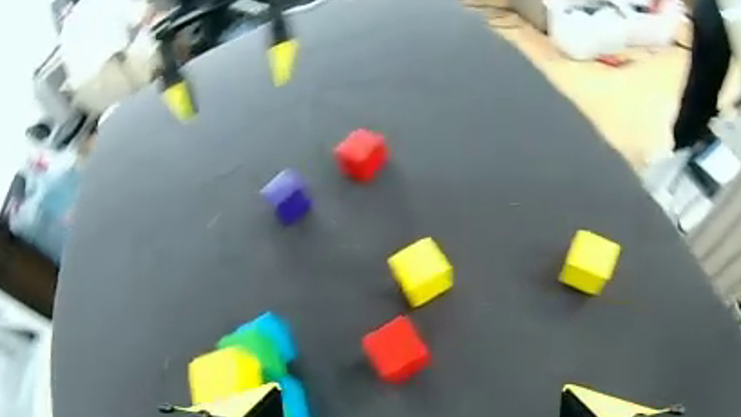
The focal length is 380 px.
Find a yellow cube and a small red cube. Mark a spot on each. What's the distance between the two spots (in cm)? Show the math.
Yellow cube: at (421, 265), depth ~ 26.5 cm
Small red cube: at (395, 350), depth ~ 23.9 cm
Offset across the image ~ 5.6 cm
Depth offset = 26.5 - 23.9 = 2.6 cm
Total distance = sqrt(offset across the image**2 + depth offset**2) = sqrt(5.6**2 + 2.6**2) = 6.2 cm
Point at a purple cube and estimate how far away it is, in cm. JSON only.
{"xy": [283, 189], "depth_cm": 31.7}
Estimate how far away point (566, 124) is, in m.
0.354
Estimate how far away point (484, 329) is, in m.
0.268
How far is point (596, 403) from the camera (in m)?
0.087
